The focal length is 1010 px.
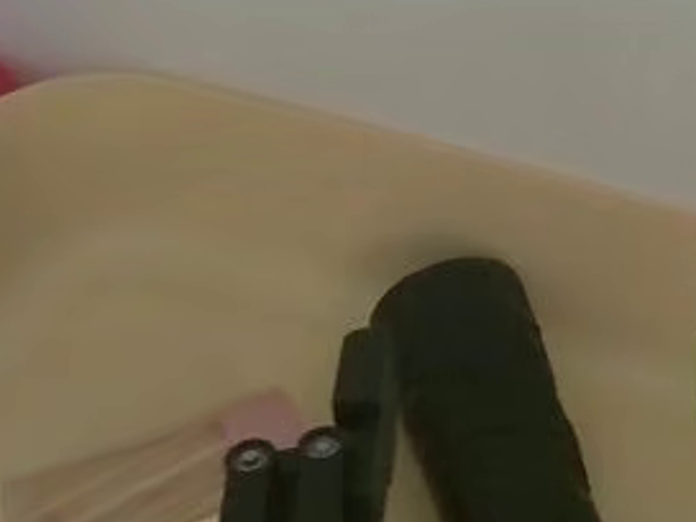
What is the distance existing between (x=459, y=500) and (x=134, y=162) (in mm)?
178

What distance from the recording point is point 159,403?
0.37 metres

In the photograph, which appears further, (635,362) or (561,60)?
(635,362)

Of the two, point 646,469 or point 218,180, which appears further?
point 218,180

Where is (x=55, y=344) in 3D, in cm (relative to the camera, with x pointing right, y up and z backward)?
(-10.2, -2.9, -38.3)

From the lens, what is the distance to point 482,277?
35.4 centimetres

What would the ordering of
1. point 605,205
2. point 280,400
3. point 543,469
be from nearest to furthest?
1. point 543,469
2. point 605,205
3. point 280,400

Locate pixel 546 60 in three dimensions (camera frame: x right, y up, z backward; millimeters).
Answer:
(63, 64, -314)

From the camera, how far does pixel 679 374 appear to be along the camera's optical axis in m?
0.36

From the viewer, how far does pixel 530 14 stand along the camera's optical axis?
30.4 centimetres

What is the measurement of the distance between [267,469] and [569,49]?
0.20 meters

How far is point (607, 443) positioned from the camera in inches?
13.80

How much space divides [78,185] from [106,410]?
84 mm

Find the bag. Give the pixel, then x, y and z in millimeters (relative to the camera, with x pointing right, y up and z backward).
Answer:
(487, 418), at (43, -48, -309)

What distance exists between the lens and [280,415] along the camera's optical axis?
35.7 cm

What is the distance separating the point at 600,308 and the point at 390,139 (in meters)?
0.10

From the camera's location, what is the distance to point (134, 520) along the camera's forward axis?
0.32 metres

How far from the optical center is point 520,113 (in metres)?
0.33
